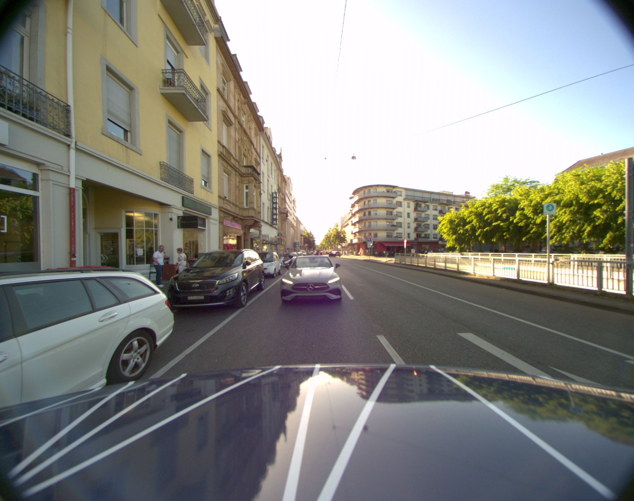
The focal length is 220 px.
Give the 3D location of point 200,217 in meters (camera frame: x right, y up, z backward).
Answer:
(-7.04, 2.11, -13.32)

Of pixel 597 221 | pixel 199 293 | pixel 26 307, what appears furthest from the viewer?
pixel 597 221

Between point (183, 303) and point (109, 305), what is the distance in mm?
2729

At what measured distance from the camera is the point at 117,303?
277 centimetres

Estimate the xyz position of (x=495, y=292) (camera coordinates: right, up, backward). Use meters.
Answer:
(7.05, -1.56, -8.86)

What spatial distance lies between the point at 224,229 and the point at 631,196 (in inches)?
725

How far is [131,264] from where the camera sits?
11.5 meters

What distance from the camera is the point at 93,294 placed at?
8.35 ft

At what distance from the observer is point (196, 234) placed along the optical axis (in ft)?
48.3

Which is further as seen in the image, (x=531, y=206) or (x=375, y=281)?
(x=531, y=206)

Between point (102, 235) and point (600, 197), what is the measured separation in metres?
29.2

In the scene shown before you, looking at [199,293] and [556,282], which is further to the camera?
[556,282]

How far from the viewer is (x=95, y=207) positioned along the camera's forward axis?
368 inches

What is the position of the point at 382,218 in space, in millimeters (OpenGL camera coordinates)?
(16466, 8763, -57013)

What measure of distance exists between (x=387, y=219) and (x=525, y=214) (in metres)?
37.1

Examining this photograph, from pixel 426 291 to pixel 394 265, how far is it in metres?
14.1

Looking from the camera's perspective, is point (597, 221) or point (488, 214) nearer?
point (597, 221)

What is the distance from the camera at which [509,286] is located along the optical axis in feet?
31.2

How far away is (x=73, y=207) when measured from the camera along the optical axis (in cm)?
618

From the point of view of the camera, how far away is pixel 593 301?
666 centimetres

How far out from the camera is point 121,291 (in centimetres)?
294

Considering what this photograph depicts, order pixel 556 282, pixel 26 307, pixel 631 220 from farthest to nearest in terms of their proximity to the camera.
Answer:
pixel 556 282 > pixel 631 220 > pixel 26 307

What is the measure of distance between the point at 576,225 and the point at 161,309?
1005 inches
